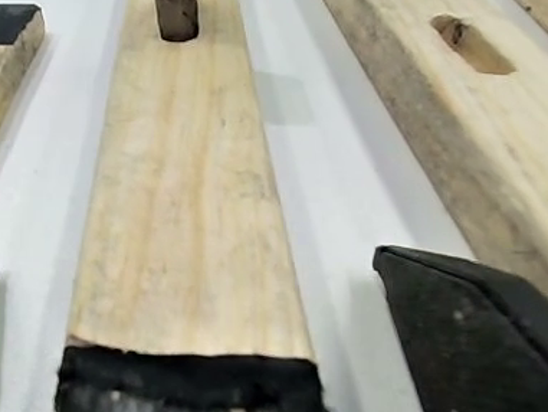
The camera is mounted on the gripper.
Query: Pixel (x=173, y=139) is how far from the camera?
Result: Around 92 mm.
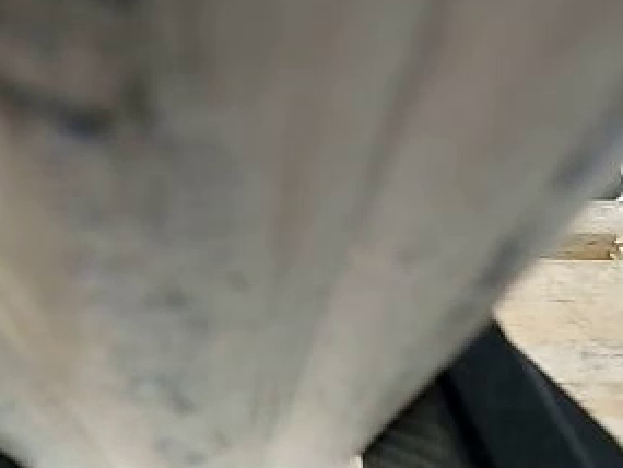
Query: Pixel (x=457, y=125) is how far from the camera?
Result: Around 41 mm.
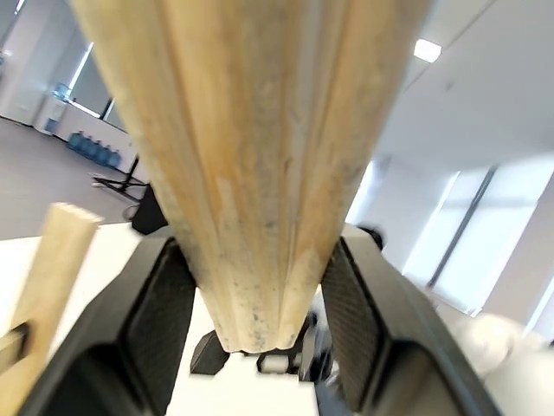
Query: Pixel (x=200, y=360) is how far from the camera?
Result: Around 235 mm.
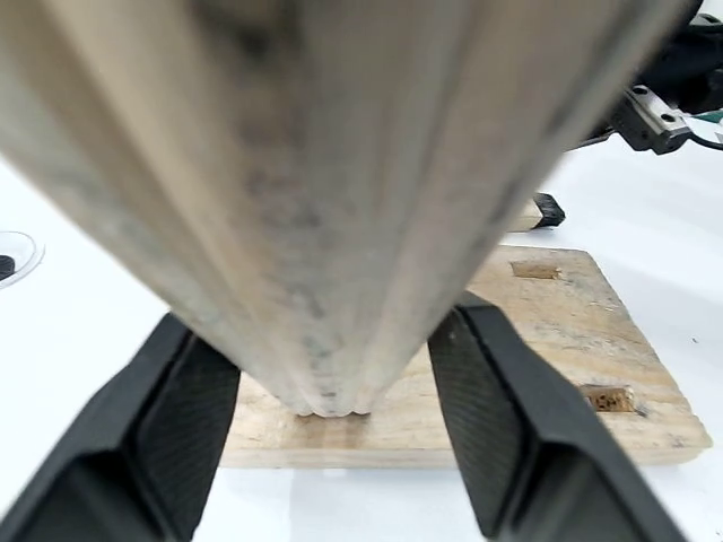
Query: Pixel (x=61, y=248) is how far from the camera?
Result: Around 236 mm.
